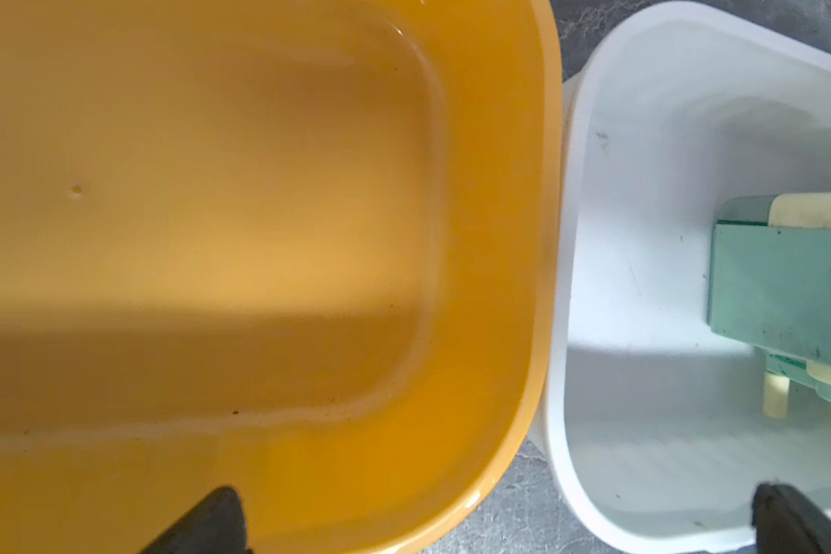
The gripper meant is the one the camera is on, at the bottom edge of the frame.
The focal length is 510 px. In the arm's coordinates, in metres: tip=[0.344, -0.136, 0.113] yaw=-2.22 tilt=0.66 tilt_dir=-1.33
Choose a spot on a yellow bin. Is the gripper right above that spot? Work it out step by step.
Yellow bin: at (158, 76)
Where the gripper would land: (376, 393)
Offset right in the picture ≈ -0.065 m
Offset up in the picture ≈ 0.096 m
Picture right, in the arm's axes = (cos(yaw), sin(yaw)) = (cos(-2.22), sin(-2.22)) = (-0.605, -0.797)
Picture up, in the arm's axes = (-sin(yaw), cos(yaw)) = (0.797, -0.605)
Move = offset right × picture right + offset up × picture up = -0.065 × (-0.605, -0.797) + 0.096 × (0.797, -0.605) = (0.116, -0.006) m
Target = tip + move = (0.344, -0.136) + (0.116, -0.006) = (0.460, -0.142) m
Distance to move = √(0.116² + (-0.006)²) = 0.116 m
Lined up (within 0.02 m)? 0.116 ≥ 0.02, so no
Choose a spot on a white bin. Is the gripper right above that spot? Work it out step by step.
White bin: at (713, 112)
Where the gripper would land: (376, 393)
Offset right in the picture ≈ 0.151 m
Offset up in the picture ≈ 0.105 m
Picture right, in the arm's axes = (cos(yaw), sin(yaw)) = (cos(-2.22), sin(-2.22)) = (-0.605, -0.797)
Picture up, in the arm's axes = (-sin(yaw), cos(yaw)) = (0.797, -0.605)
Move = offset right × picture right + offset up × picture up = 0.151 × (-0.605, -0.797) + 0.105 × (0.797, -0.605) = (-0.008, -0.184) m
Target = tip + move = (0.344, -0.136) + (-0.008, -0.184) = (0.336, -0.320) m
Distance to move = √((-0.008)² + (-0.184)²) = 0.184 m
Lined up (within 0.02 m)? 0.184 ≥ 0.02, so no
